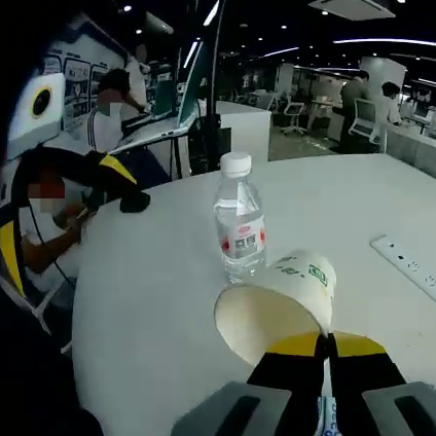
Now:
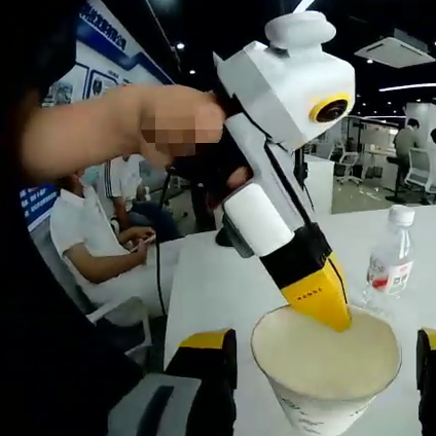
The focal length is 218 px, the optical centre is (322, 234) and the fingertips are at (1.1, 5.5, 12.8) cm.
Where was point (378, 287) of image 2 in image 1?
[225, 251]
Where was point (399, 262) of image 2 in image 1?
[238, 221]
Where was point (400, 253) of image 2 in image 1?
[237, 210]
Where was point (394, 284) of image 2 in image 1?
[238, 247]
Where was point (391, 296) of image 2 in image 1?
[242, 261]
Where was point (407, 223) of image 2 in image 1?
[242, 173]
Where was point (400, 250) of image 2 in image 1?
[237, 206]
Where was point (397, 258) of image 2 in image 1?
[234, 216]
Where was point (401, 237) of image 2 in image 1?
[238, 189]
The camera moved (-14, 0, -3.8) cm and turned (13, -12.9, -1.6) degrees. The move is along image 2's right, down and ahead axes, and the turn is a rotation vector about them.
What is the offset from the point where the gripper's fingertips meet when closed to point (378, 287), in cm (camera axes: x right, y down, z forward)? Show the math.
Same point in image 1: (225, 251)
Lens distortion: too large to triangulate
Depth by eye ~ 29.1 cm
Right of the camera ~ 7.9 cm
Down from the camera ~ 7.5 cm
Offset = (right, down, depth) - fingertips = (7.9, 7.5, 29.1) - (1.1, 5.5, 12.8) = (6.8, 2.0, 16.3) cm
Would closing now pinch that exact spot? no
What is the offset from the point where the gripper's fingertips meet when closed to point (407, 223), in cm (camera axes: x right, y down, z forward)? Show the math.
Same point in image 1: (242, 173)
Lens distortion: too large to triangulate
Depth by eye ~ 26.3 cm
Right of the camera ~ 10.9 cm
Down from the camera ~ -1.3 cm
Offset = (right, down, depth) - fingertips = (10.9, -1.3, 26.3) - (1.1, 5.5, 12.8) = (9.8, -6.8, 13.5) cm
Would closing now pinch that exact spot? no
